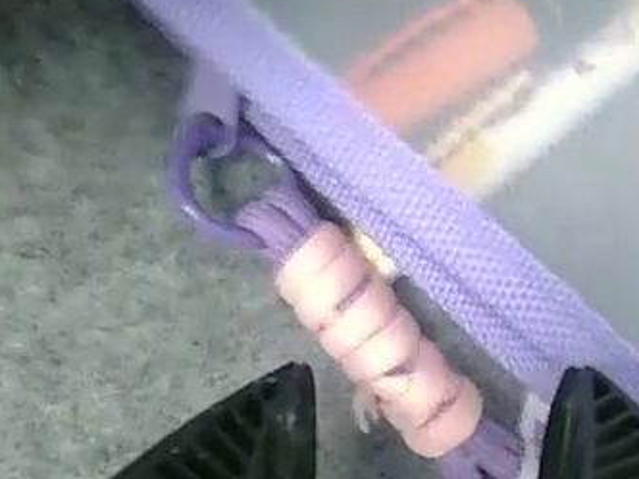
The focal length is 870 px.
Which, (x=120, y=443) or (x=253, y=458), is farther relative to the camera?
(x=120, y=443)

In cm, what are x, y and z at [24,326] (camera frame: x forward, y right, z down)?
(15.7, -5.2, 1.5)

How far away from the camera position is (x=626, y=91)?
0.17 m

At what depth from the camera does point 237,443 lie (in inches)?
4.36

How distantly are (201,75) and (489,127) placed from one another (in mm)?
54

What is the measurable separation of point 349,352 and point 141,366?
0.04 meters

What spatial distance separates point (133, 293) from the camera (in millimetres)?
158

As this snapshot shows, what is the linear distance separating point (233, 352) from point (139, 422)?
0.069 ft

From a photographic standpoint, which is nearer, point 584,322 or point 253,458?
point 253,458

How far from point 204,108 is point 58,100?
1.02 inches

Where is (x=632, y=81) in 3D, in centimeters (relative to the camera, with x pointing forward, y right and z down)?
(16.6, 6.1, -3.1)

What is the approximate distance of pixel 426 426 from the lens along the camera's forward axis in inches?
6.04

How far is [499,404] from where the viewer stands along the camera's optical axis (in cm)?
16.8

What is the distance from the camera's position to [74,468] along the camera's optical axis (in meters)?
0.16

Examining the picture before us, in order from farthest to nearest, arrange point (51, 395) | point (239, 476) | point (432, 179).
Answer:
point (51, 395)
point (432, 179)
point (239, 476)

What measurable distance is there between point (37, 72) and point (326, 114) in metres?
0.05

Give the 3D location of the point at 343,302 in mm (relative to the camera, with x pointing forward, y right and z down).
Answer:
(150, 4, 11)

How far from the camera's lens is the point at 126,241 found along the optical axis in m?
0.16

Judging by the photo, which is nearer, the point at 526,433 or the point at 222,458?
the point at 222,458

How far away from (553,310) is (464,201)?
2.4cm

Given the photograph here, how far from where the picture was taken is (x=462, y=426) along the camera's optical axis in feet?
0.51

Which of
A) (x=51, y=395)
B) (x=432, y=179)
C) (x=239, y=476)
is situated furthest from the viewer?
(x=51, y=395)

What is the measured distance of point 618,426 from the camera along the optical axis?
0.11 m
